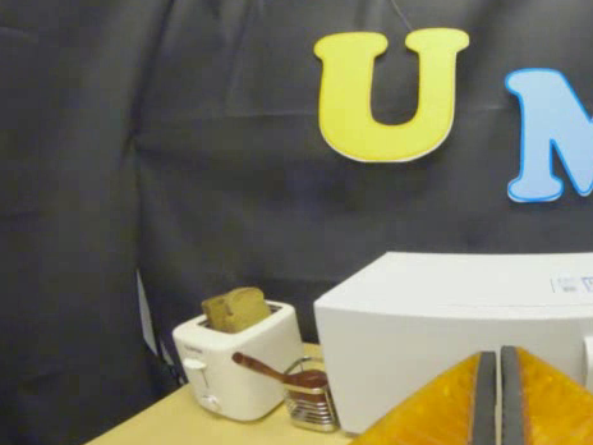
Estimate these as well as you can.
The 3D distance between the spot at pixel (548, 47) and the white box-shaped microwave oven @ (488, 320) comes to 72cm.
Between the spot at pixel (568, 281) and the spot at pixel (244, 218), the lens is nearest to the spot at pixel (568, 281).
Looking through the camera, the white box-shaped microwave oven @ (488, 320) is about 40cm away.
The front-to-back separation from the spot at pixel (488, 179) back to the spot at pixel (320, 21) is 13cm.
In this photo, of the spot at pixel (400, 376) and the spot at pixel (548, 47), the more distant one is the spot at pixel (548, 47).
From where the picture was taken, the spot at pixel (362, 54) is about 85cm away.
